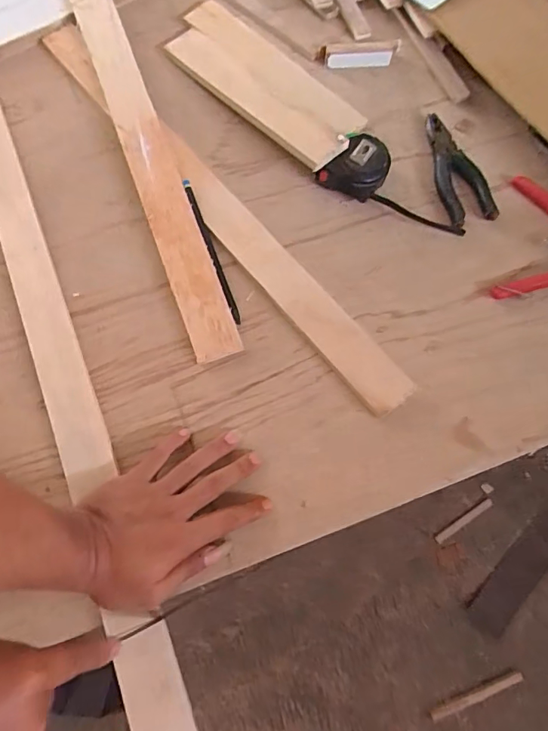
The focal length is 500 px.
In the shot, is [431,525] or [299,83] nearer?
[299,83]

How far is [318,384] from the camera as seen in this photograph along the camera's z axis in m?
0.500

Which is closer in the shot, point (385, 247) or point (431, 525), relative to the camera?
point (385, 247)

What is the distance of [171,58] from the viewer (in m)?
0.610

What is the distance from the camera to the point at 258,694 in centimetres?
108.4

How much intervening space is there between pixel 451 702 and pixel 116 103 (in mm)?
1281

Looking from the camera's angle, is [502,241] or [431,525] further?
[431,525]

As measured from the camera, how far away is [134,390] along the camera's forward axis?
1.619 feet

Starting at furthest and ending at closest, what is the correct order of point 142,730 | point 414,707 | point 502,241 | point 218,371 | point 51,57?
point 414,707, point 51,57, point 502,241, point 218,371, point 142,730

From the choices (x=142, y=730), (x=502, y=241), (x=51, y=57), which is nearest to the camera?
(x=142, y=730)

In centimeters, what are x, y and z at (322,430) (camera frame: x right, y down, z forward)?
(4.7, 6.3, 48.7)

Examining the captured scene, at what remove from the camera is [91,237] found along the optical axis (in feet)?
1.777

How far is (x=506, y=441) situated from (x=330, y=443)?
171 millimetres

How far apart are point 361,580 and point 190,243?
959 millimetres

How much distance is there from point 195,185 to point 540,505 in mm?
1124

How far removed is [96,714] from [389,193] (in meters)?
1.117

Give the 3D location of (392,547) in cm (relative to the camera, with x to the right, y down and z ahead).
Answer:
(28.3, 43.3, 119.3)

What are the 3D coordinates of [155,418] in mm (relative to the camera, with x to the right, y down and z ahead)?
(-114, 51, 483)

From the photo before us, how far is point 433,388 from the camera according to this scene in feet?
1.646

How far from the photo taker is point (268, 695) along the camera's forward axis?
1093 mm

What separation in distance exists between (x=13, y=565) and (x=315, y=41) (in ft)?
2.124

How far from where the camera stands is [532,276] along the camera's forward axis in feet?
1.770

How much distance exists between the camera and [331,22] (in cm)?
63.3
